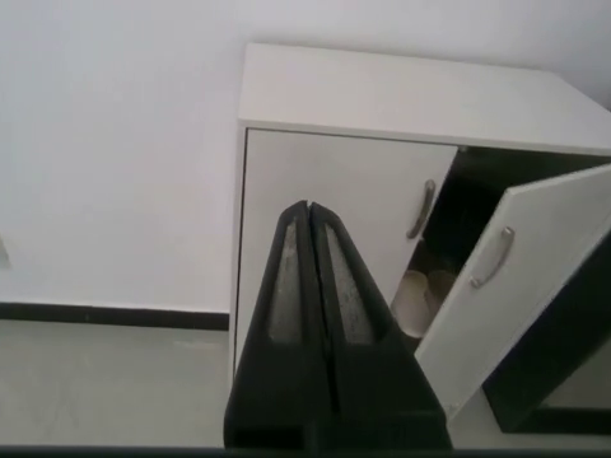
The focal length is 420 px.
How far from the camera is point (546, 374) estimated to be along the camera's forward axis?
2.501 ft

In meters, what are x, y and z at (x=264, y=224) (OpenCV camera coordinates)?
(-0.047, -0.005, 0.455)

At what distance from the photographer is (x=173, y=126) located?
635 mm

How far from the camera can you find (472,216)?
2.030 ft

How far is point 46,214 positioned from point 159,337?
36.7 centimetres

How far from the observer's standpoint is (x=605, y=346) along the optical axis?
0.670 meters

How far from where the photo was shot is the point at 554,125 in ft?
1.539

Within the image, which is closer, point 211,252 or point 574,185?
point 574,185

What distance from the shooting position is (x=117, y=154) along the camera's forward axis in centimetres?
65.9

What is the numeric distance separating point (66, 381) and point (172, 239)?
386 millimetres

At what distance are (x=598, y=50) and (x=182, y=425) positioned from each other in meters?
0.942

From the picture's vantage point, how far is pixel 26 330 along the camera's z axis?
34.91 inches

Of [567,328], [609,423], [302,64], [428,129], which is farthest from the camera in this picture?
[609,423]

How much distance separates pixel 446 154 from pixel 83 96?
0.511 metres

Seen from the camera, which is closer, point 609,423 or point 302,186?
point 302,186

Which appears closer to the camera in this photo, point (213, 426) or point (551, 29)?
point (551, 29)

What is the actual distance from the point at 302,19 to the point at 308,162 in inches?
10.24

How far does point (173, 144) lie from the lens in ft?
2.151

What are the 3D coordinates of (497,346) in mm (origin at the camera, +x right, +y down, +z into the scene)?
(291, 181, 661)

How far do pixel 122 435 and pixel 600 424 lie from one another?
98.1cm

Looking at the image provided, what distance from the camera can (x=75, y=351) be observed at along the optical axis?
2.860ft

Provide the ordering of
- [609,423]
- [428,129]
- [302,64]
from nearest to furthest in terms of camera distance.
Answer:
[428,129]
[302,64]
[609,423]

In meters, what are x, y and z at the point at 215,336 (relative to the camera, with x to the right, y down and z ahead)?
(-0.209, 0.248, 0.947)
